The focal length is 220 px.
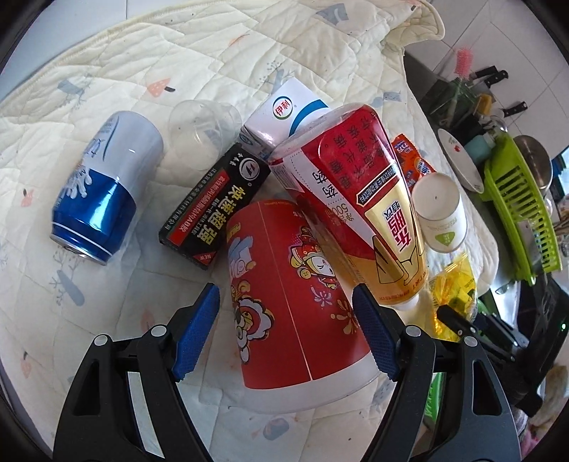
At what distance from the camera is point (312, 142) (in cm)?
9.3

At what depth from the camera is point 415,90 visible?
17.38 inches

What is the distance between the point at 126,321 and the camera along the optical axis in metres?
0.121

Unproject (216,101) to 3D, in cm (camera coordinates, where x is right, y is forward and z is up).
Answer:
(-8.2, 21.6, 14.9)

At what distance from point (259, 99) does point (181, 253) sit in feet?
0.686

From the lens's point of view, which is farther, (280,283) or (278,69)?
(278,69)

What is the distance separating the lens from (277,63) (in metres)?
0.228

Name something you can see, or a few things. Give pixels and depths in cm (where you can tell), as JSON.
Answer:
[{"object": "orange wrapper", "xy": [412, 156], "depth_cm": 22.0}, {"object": "dented blue can", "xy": [103, 188], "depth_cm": 10.2}, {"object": "clear plastic cup", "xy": [202, 124]}, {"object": "red printed paper cup", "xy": [292, 302], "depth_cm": 9.6}, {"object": "black box", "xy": [217, 210], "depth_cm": 15.8}, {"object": "milk carton", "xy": [284, 113], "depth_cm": 15.4}]

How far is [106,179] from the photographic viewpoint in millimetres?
104

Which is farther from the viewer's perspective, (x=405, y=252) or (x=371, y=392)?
(x=371, y=392)

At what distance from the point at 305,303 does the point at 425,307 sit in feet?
0.598

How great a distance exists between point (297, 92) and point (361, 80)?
0.765 ft

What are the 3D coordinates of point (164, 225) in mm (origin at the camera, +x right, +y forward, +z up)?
(-85, 137, 3)

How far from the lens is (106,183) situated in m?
0.104

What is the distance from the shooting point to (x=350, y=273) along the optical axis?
0.143 m

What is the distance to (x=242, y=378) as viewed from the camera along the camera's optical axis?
13.2 centimetres

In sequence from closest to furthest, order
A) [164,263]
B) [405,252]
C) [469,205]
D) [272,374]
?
[272,374], [405,252], [164,263], [469,205]
